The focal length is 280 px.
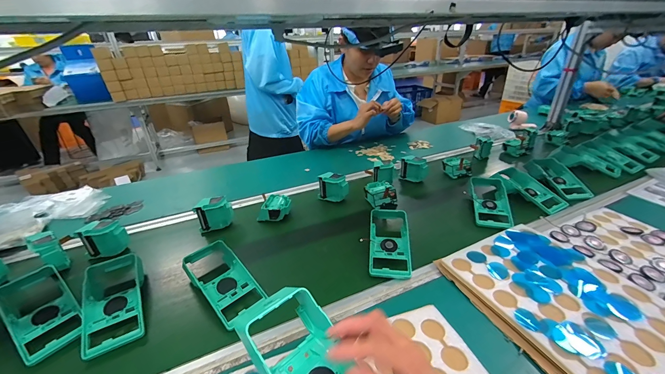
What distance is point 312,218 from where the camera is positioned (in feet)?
2.481

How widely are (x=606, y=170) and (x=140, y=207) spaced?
1.520 m

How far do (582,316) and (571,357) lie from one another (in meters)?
0.088

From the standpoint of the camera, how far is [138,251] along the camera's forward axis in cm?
67.2

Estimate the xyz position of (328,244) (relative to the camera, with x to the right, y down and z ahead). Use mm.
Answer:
(-8, 127, 623)

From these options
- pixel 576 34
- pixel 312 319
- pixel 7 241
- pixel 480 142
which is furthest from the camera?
pixel 576 34

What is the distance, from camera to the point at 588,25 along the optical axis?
4.011 feet

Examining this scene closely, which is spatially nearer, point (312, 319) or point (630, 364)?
point (312, 319)

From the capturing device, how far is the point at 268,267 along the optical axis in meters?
0.613

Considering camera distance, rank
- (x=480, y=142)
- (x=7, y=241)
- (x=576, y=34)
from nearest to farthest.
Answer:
(x=7, y=241)
(x=480, y=142)
(x=576, y=34)

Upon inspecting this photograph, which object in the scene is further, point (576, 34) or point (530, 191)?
point (576, 34)

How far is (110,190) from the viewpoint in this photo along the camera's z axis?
3.050 feet

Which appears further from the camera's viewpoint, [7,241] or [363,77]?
[363,77]

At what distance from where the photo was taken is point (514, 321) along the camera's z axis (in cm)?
43.9

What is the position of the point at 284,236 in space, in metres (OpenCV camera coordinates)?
(-0.116, 0.119, 0.676)

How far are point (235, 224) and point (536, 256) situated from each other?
2.240 ft

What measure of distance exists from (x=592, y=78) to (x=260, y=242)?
2.371 m

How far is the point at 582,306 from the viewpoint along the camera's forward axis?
1.497ft

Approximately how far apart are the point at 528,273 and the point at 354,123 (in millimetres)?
778

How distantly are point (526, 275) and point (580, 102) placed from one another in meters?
2.318

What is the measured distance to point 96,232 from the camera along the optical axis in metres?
0.611

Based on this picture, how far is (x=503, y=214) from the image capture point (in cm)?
72.0

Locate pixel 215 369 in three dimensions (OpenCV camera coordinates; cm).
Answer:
(-16.8, 26.2, 40.4)
